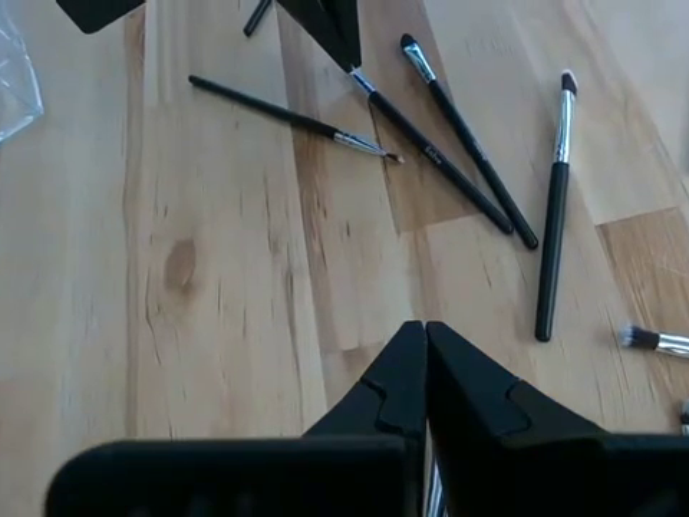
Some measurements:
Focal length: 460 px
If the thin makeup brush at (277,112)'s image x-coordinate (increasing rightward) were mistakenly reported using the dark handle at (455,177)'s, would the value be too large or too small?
too large
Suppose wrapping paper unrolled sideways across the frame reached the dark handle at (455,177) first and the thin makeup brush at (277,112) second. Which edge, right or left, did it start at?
right
